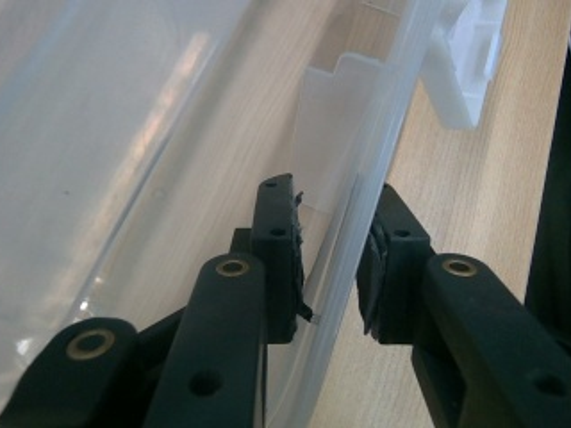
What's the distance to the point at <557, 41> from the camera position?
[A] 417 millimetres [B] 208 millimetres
B
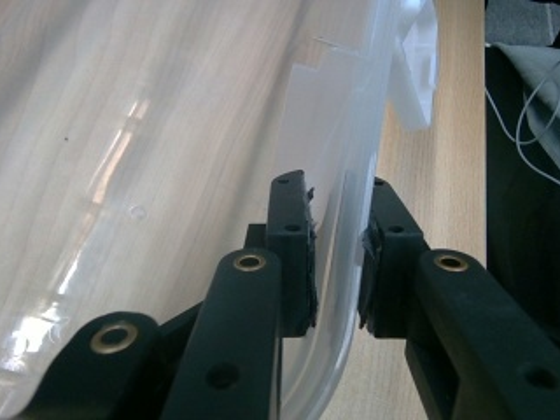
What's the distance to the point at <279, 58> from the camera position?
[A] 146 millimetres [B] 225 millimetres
B
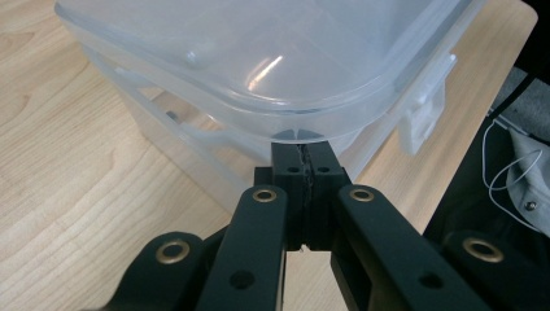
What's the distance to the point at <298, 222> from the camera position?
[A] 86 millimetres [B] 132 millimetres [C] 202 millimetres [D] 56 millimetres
A
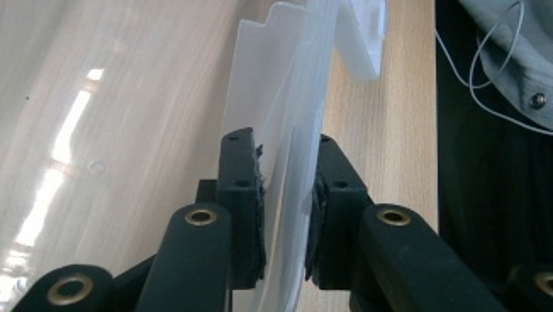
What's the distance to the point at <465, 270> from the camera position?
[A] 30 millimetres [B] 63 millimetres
B
